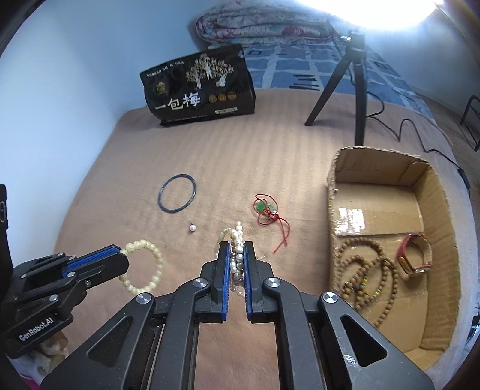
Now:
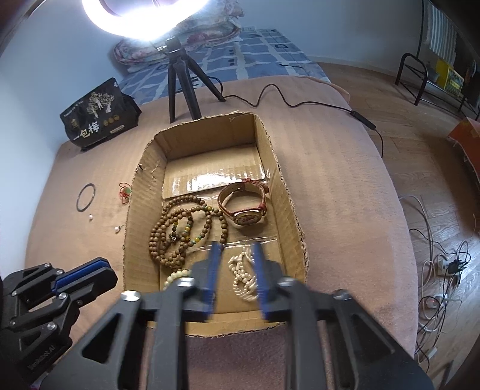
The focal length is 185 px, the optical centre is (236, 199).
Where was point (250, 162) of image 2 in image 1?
[413, 210]
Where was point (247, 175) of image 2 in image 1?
[413, 225]
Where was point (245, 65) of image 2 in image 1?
hidden
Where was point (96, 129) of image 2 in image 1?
[194, 103]
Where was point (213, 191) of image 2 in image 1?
[385, 237]
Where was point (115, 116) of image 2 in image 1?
[230, 94]
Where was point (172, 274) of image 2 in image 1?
hidden
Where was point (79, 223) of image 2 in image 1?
[165, 230]
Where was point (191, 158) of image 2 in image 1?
[358, 187]
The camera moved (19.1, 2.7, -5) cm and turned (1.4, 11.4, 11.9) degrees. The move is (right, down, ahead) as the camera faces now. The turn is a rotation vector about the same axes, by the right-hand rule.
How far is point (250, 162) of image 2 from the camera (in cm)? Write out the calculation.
In image 1: (413, 210)
Lens distortion: too large to triangulate
Depth ≈ 26.8 cm
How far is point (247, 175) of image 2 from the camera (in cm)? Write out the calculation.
In image 1: (413, 225)
Lens distortion: too large to triangulate
Depth ≈ 25.7 cm
